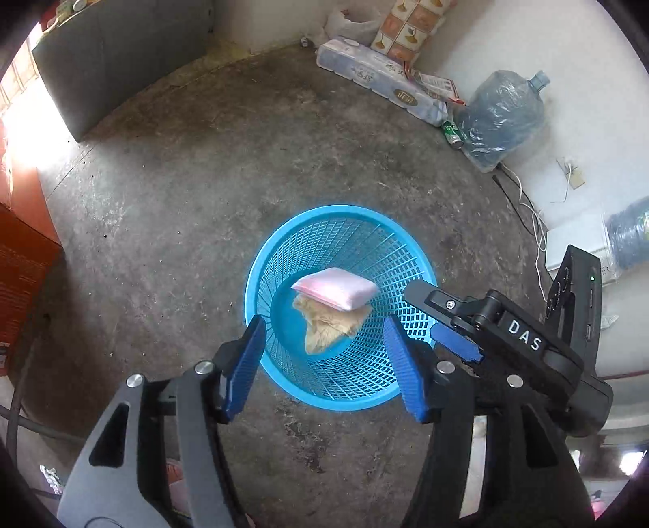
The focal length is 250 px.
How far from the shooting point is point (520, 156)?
2.551 feet

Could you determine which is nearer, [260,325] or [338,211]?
[260,325]

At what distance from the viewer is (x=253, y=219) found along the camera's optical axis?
49.0cm

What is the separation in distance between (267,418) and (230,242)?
352 mm

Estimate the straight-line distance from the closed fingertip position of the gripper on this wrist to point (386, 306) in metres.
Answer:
0.299

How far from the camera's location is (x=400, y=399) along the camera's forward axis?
473mm

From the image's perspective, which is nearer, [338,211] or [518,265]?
[338,211]

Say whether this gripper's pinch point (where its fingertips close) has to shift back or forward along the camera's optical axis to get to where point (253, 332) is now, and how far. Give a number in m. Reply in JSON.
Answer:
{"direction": "back", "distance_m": 0.029}

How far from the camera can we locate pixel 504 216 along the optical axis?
75.8 cm

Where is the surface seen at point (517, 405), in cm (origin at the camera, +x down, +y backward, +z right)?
(4.9, -5.4, 6.4)

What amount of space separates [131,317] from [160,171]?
1.069 ft

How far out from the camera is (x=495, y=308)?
0.326ft

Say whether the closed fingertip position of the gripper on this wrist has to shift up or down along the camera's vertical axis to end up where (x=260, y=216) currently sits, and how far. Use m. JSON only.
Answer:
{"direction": "up", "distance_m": 0.120}

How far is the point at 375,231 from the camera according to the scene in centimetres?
33.7

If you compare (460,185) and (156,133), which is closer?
(156,133)

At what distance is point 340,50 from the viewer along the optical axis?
62.1cm

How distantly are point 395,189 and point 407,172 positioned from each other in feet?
0.283

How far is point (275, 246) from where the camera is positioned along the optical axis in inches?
11.03

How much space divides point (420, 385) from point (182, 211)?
52.1 centimetres

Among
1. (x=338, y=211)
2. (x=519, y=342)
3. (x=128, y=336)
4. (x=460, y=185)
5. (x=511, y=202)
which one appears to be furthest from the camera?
(x=511, y=202)

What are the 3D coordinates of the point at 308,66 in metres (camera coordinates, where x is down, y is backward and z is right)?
(-0.677, -0.685, -0.064)

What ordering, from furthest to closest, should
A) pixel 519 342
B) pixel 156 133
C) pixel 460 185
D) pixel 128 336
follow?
pixel 460 185, pixel 156 133, pixel 128 336, pixel 519 342

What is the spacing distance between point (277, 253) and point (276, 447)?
1.267ft

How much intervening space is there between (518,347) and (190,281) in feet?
1.590

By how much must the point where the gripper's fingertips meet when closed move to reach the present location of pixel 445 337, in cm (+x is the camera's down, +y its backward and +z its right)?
(3.9, -7.7, 11.2)

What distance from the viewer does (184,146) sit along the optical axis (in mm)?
485

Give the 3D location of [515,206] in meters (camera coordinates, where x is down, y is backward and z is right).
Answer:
(-0.218, -0.806, 0.788)
